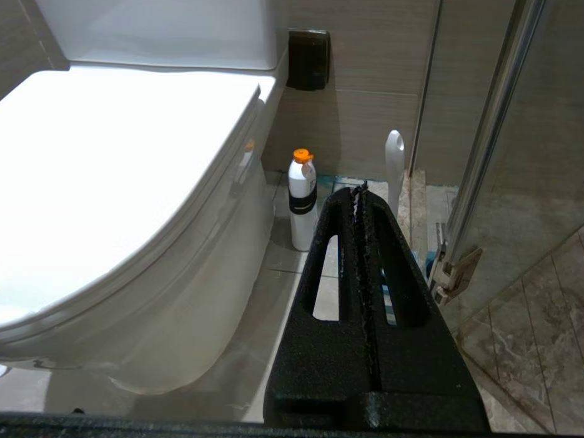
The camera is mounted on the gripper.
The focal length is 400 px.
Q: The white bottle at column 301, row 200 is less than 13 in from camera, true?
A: Nope.
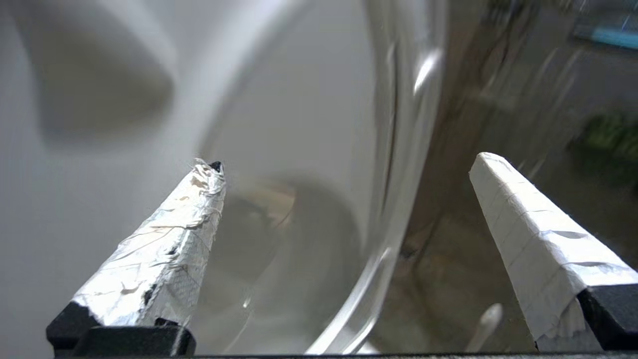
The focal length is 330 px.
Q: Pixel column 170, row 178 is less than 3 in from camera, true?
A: Nope.
